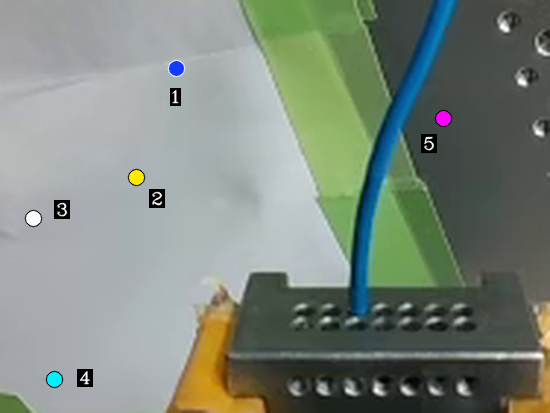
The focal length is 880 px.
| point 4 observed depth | 0.498 metres |
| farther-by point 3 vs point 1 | 0.093 metres |
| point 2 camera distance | 0.369 metres |
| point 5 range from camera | 0.297 metres |
